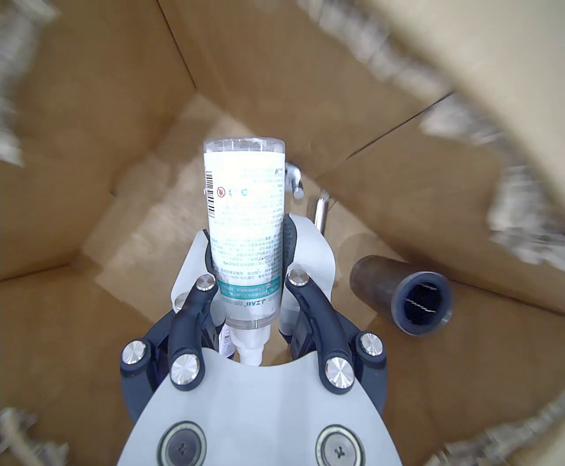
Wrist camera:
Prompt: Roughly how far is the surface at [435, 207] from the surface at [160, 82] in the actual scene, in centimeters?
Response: 20.9

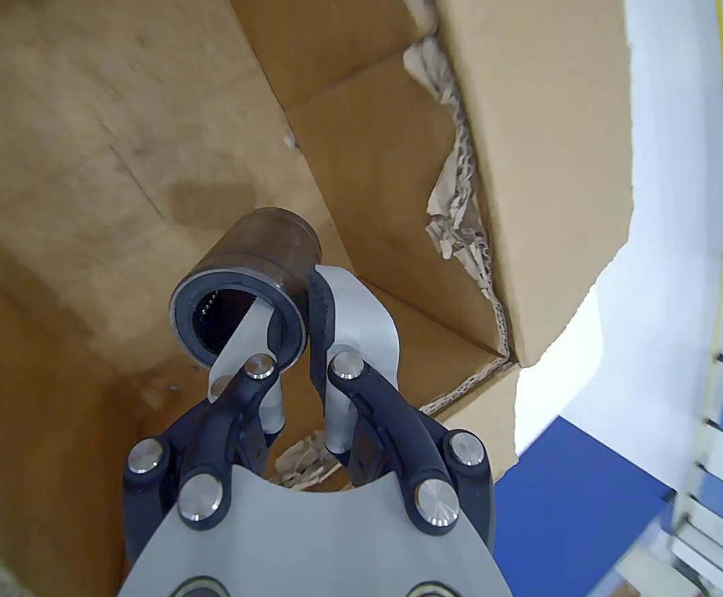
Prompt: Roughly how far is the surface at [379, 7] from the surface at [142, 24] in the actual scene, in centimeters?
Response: 15.8

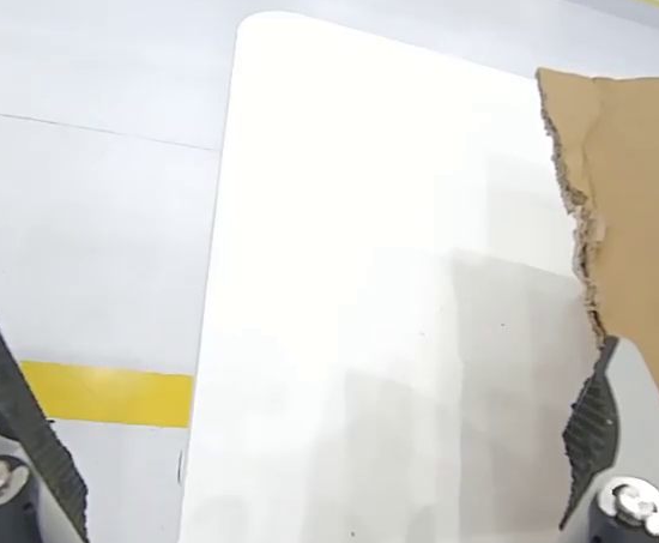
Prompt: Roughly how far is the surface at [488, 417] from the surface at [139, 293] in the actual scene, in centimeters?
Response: 88.9

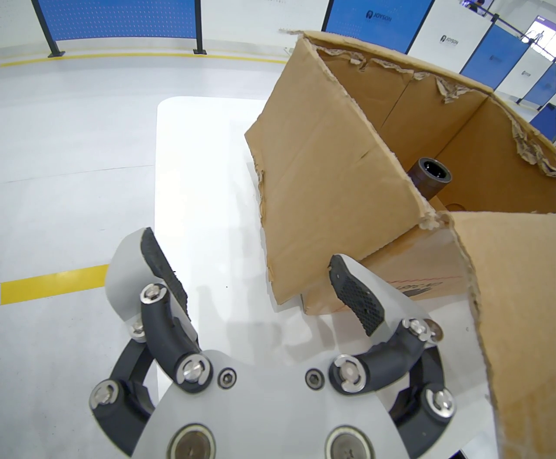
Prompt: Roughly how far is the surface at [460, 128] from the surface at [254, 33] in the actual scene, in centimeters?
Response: 294.3

